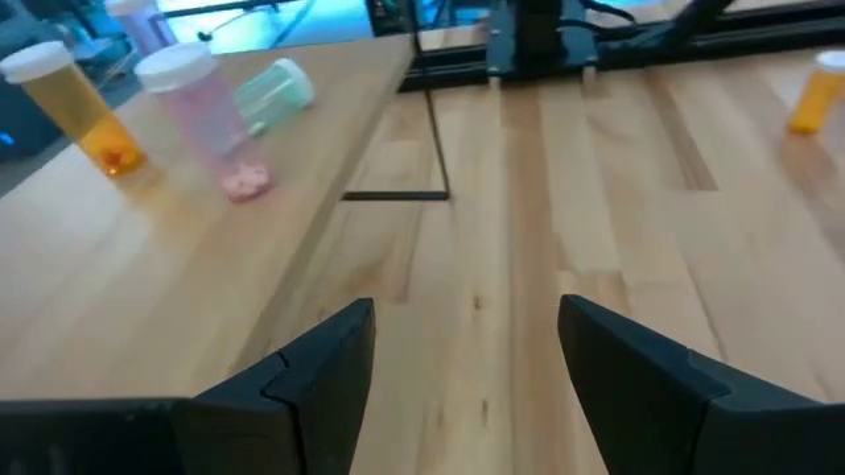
Prompt: Is the breadth of the pink bottle at (177, 73) smaller than 0.01 m?
Response: no

Prompt: Compare the pink bottle at (177, 73) with the small orange bottle at (825, 85): which one is closer to the camera?
Response: pink bottle

